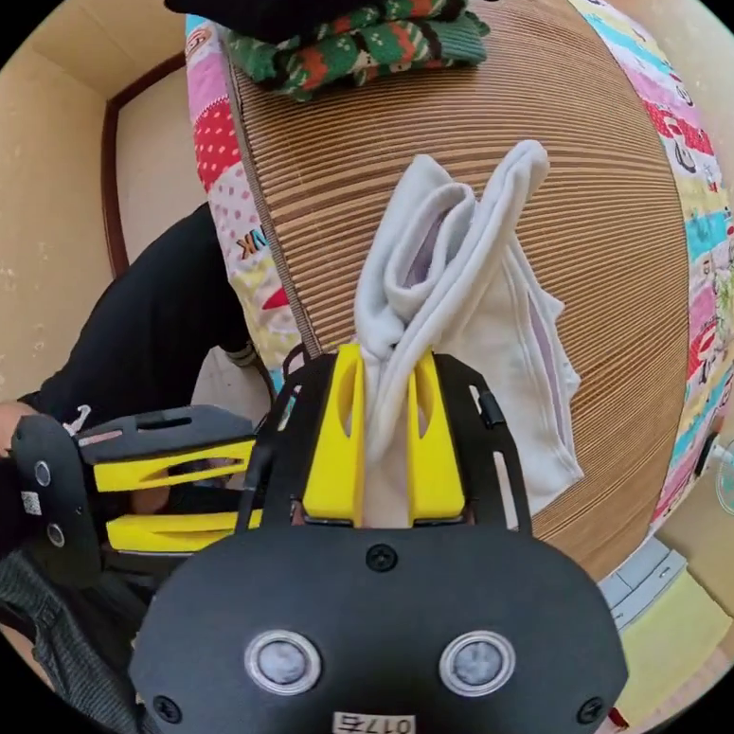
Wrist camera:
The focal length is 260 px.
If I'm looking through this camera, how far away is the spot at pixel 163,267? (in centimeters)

27.4 centimeters

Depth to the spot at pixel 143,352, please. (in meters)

0.260 meters

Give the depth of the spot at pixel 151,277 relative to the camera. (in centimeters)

26.8 centimeters

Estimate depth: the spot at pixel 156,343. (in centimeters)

27.2 centimeters

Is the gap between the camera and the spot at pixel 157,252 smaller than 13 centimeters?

nope

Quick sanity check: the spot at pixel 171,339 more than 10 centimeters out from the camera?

yep

